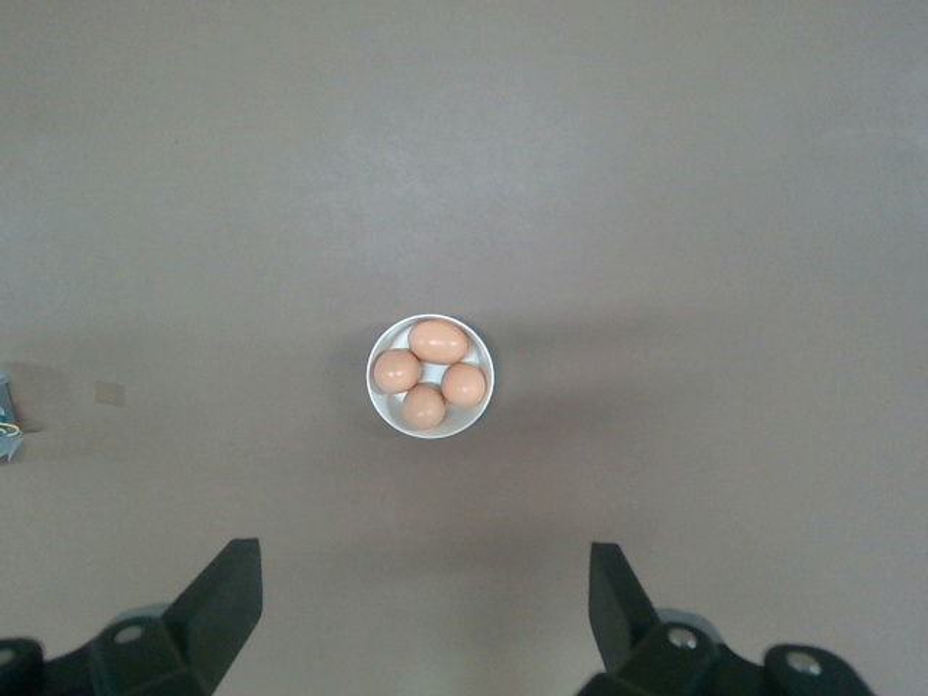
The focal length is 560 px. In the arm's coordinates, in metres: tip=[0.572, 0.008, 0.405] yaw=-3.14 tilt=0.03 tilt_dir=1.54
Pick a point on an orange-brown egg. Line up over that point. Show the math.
Orange-brown egg: pixel (461, 383)
Where the gripper would land: (452, 355)
Offset right in the picture ≈ 0.009 m
Offset up in the picture ≈ -0.026 m
Picture right, in the arm's axes = (cos(yaw), sin(yaw)) = (cos(-3.14), sin(-3.14)) = (-1.000, -0.002)
Picture up, in the arm's axes = (-sin(yaw), cos(yaw)) = (0.002, -1.000)
Move = offset right · picture right + offset up · picture up = 0.009 · (-1.000, -0.002) + (-0.026) · (0.002, -1.000) = (-0.009, 0.026) m
Goal = tip + move = (0.572, 0.008) + (-0.009, 0.026) = (0.563, 0.034) m
Distance to move = √((-0.009)² + 0.026²) = 0.028 m
Lined up to begin with (within 0.02 m)? 0.028 ≥ 0.02, so no
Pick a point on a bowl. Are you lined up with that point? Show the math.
Bowl: pixel (458, 419)
Where the gripper would land: (452, 355)
Offset right in the picture ≈ 0.006 m
Offset up in the picture ≈ -0.064 m
Picture right, in the arm's axes = (cos(yaw), sin(yaw)) = (cos(-3.14), sin(-3.14)) = (-1.000, -0.002)
Picture up, in the arm's axes = (-sin(yaw), cos(yaw)) = (0.002, -1.000)
Move = offset right · picture right + offset up · picture up = 0.006 · (-1.000, -0.002) + (-0.064) · (0.002, -1.000) = (-0.006, 0.064) m
Goal = tip + move = (0.572, 0.008) + (-0.006, 0.064) = (0.566, 0.072) m
Distance to move = √((-0.006)² + 0.064²) = 0.064 m
Lined up (within 0.02 m)? 0.064 ≥ 0.02, so no
